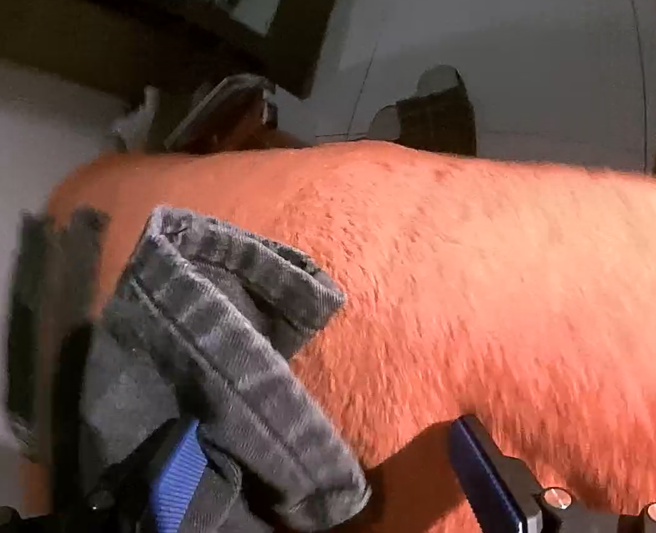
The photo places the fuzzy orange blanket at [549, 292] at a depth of 0.11 m.
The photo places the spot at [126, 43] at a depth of 0.69 m.
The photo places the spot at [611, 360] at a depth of 0.08 m.
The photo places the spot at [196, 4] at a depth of 0.62 m.
